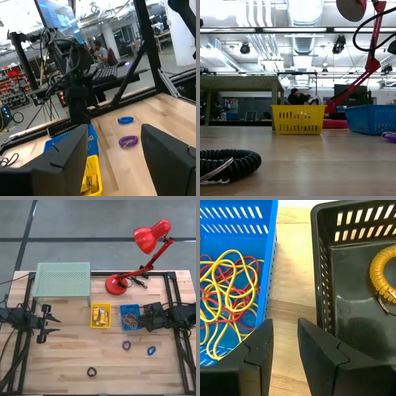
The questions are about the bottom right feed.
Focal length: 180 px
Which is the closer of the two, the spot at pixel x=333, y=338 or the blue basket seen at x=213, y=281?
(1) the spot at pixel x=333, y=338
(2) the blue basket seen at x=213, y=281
(1)

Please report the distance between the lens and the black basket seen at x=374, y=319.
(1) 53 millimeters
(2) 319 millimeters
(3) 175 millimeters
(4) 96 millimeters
(3)

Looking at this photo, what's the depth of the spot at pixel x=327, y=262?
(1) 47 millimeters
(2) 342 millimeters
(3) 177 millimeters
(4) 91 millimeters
(3)

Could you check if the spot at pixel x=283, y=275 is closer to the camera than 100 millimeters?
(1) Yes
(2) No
(2)

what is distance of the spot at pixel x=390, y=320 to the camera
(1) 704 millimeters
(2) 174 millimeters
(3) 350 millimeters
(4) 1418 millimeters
(2)

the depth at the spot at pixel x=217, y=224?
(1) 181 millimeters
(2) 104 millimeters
(1)

